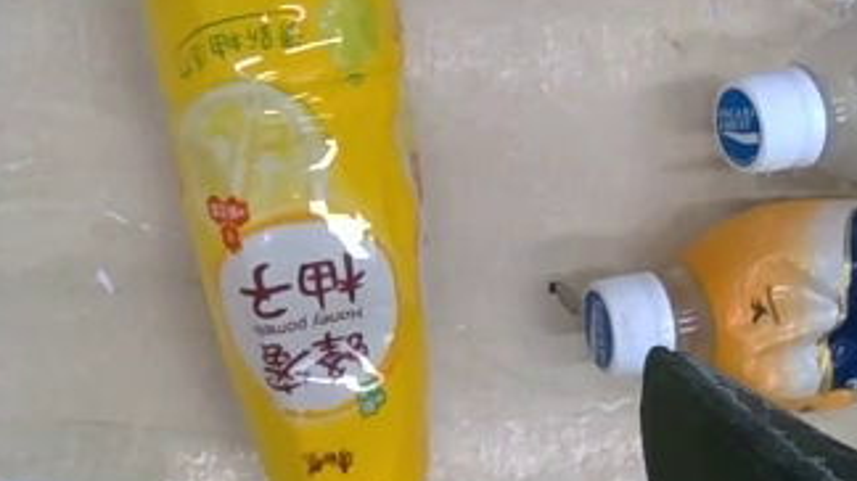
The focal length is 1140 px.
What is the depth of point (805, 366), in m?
0.34
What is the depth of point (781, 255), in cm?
33.4
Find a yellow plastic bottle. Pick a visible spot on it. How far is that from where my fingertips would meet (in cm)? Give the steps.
Where the fingertips would meet: at (305, 374), depth ~ 14.8 cm
Yellow plastic bottle: at (276, 25), depth ~ 27.8 cm
Forward = object depth - fingertip depth = 27.8 - 14.8 = 13.0 cm
Right of the fingertips ~ -1.4 cm
Down from the fingertips ~ -6.4 cm
Straight-line distance = sqrt(forward**2 + right**2 + down**2) = sqrt(13.0**2 + (-1.4)**2 + (-6.4)**2) = 14.6 cm
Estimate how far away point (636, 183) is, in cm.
37.6
